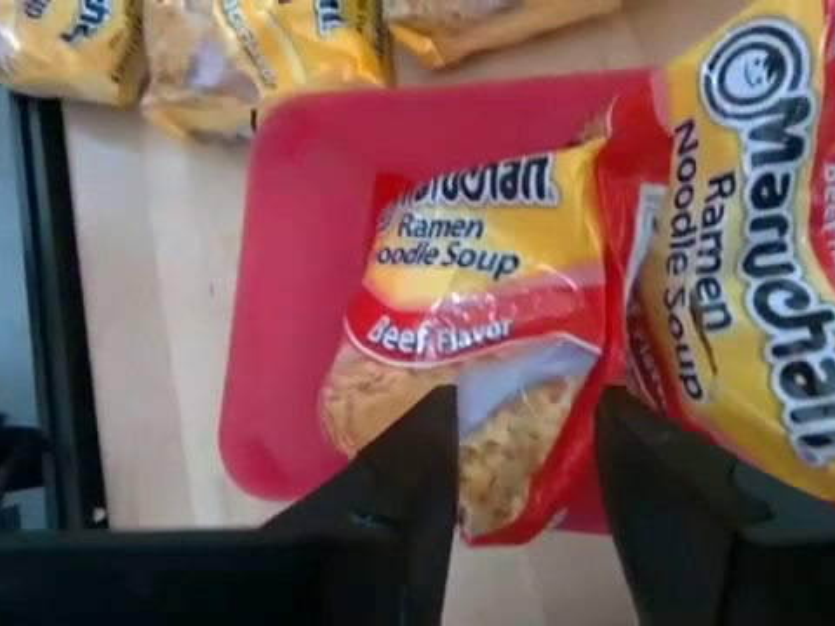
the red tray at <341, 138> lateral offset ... left 6.0 cm
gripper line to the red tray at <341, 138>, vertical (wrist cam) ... up 4.5 cm
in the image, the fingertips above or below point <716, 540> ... above
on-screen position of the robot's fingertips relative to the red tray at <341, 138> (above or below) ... below
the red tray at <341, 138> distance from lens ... 19.2 cm
